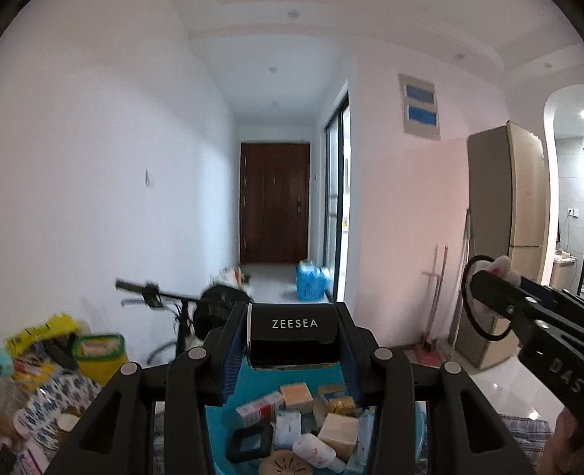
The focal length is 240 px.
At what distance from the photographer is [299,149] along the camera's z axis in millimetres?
3961

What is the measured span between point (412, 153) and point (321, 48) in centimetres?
115.3

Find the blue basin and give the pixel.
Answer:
(419, 430)

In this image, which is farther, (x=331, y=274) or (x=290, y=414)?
(x=331, y=274)

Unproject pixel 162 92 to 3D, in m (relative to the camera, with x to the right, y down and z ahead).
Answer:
(-0.785, -0.901, 1.109)

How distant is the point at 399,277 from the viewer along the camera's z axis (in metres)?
1.533

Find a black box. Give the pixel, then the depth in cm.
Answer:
(293, 335), 9.6 cm

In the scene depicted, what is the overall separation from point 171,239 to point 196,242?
48.9 cm

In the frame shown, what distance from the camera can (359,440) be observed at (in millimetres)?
239

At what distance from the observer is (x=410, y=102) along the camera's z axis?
1.356 m

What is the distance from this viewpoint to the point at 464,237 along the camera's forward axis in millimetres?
1508

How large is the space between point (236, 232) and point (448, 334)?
3358mm

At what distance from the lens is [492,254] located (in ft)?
4.017

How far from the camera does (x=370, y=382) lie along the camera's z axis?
0.066m

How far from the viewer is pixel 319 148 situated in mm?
3346

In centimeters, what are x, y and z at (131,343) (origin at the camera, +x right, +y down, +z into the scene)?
(-80.5, 52.4, 91.0)

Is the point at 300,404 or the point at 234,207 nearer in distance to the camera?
the point at 300,404

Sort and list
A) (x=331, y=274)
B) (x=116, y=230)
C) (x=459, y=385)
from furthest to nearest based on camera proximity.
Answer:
1. (x=331, y=274)
2. (x=116, y=230)
3. (x=459, y=385)

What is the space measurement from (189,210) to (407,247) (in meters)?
1.680
